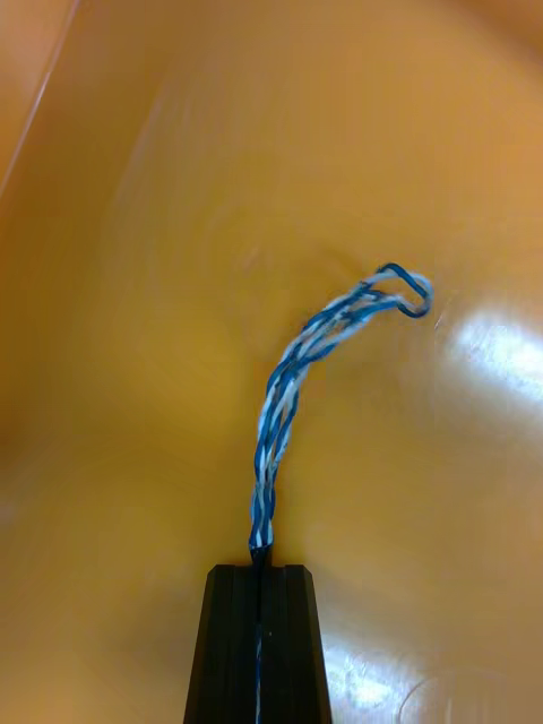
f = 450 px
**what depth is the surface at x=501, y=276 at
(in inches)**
3.5 inches.

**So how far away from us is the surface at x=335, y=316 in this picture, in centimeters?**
9.1 centimeters.

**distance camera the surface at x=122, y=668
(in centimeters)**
10.9 centimeters.

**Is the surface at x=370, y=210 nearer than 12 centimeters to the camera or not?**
Yep.

